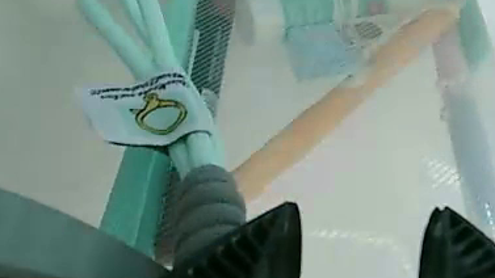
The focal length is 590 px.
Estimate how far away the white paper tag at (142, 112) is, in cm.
14.6
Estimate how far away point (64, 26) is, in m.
0.25
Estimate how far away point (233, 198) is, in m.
0.14
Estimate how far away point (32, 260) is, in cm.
10.9
